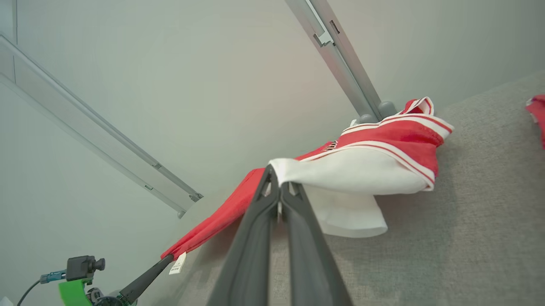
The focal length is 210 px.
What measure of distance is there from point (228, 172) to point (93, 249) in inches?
23.44

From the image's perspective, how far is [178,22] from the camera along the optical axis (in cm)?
57.1

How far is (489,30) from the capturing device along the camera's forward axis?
39.9 cm

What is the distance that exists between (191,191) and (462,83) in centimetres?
117.3

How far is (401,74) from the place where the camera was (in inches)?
19.95

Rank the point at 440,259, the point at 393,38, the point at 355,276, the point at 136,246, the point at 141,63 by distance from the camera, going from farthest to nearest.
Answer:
1. the point at 136,246
2. the point at 141,63
3. the point at 393,38
4. the point at 355,276
5. the point at 440,259

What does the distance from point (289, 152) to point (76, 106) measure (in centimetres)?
96.8

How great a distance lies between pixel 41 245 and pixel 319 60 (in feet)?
3.574

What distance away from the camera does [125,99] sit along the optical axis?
831 millimetres

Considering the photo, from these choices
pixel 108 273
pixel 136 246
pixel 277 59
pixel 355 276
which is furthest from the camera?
pixel 136 246

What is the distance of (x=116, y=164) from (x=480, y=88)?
1.310 meters

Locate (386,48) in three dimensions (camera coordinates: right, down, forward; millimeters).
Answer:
(266, -242, 480)

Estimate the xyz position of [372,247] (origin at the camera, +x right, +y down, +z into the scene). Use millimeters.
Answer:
(91, 88, 190)

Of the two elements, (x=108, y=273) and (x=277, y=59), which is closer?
(x=277, y=59)

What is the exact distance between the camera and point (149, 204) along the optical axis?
0.990m

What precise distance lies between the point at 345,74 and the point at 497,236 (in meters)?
0.480

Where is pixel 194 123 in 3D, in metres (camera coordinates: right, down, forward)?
(-0.301, -0.113, 0.810)

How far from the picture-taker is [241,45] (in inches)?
22.27

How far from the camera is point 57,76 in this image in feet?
2.814

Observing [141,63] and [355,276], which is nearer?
[355,276]

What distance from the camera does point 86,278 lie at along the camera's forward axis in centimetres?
27.9

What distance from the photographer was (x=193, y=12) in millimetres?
543
